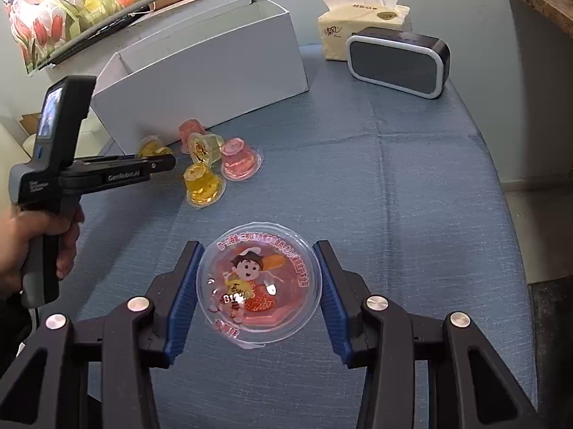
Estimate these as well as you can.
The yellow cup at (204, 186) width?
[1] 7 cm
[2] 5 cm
[2] 5 cm
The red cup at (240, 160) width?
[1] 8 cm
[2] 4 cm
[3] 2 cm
[2] 4 cm
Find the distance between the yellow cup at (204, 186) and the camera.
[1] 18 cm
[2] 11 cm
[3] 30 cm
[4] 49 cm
[3] 30 cm
